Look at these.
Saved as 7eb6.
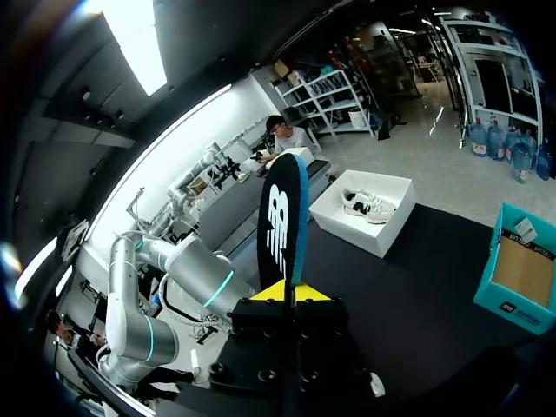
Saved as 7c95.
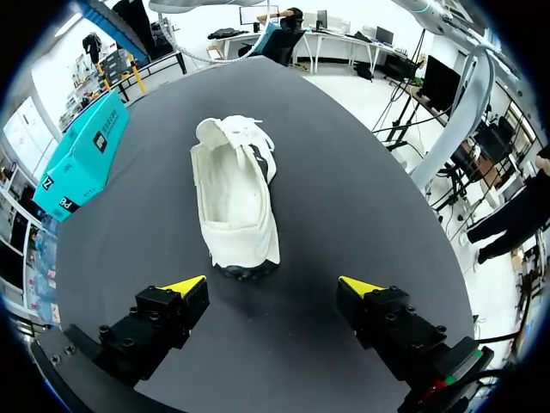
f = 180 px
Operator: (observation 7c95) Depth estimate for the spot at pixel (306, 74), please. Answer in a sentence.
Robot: I'd estimate 7.3 ft.
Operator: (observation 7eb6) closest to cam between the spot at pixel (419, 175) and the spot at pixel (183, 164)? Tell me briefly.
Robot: The spot at pixel (419, 175).
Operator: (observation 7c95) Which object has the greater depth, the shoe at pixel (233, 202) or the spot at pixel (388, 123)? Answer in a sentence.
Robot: The spot at pixel (388, 123) is the farther one.
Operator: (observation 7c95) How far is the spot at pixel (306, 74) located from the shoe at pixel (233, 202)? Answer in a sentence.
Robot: The distance is about 9.9 ft.
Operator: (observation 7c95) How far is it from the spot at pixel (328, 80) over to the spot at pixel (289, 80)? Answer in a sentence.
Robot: It's about 7.7 ft.
